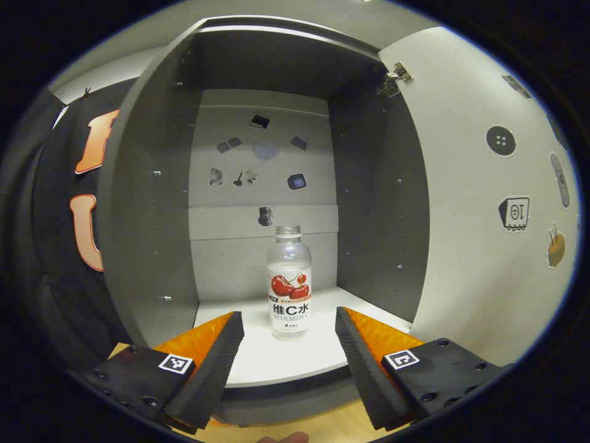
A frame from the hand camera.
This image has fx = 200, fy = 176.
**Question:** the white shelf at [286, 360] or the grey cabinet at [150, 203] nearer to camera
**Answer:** The grey cabinet is nearer.

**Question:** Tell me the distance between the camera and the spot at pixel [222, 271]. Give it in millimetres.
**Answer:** I'd estimate 406 mm.

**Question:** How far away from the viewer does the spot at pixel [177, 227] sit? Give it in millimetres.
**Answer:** That's 289 mm.

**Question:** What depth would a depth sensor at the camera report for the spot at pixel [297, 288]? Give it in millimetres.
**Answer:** That's 249 mm.

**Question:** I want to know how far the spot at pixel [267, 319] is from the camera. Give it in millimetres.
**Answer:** 331 mm or so.

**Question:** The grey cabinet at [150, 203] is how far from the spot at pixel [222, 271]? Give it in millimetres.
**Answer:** 281 mm

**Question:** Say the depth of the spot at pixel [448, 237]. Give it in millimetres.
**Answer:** 201 mm or so.

